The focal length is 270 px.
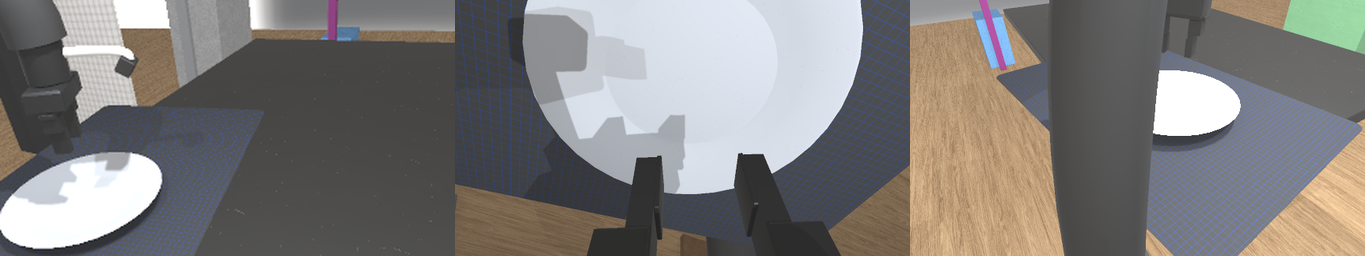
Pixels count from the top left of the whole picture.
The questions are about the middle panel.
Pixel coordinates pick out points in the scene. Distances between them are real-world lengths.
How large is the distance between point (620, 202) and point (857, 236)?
204.7 centimetres

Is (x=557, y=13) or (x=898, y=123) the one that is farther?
(x=898, y=123)

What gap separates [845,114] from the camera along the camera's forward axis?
254 mm

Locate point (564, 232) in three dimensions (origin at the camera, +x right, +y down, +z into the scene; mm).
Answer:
(-773, 680, 1731)

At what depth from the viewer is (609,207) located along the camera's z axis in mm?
334

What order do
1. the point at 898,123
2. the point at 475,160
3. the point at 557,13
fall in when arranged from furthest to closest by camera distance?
the point at 475,160 > the point at 898,123 > the point at 557,13

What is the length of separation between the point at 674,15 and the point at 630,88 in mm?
71

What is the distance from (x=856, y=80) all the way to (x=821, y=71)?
0.157ft

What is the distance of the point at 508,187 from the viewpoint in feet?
1.018

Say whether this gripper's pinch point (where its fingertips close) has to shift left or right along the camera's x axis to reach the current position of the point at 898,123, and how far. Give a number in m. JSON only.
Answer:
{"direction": "right", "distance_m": 0.203}

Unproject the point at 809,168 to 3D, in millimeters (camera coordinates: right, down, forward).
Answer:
(142, 46, 297)

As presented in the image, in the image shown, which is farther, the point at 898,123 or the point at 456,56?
the point at 898,123

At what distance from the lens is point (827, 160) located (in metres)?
0.290

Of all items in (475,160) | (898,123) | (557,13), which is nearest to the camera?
(557,13)

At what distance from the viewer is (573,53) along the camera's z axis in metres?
0.203

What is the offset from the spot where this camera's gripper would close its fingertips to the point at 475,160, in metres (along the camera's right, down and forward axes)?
(-0.230, 0.013, 0.147)

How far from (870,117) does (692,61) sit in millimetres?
182

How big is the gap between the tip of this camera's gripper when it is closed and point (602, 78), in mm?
131

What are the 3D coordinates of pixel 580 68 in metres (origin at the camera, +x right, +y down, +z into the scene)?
(-0.082, -0.047, 0.212)

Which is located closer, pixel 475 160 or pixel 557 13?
pixel 557 13

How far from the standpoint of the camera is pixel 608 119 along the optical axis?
0.244 metres

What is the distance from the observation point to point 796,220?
355 mm

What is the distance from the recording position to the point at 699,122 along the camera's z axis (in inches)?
9.93

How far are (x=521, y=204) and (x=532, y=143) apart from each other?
5.132 feet

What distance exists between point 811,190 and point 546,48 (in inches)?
12.36

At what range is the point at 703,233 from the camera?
0.370 m
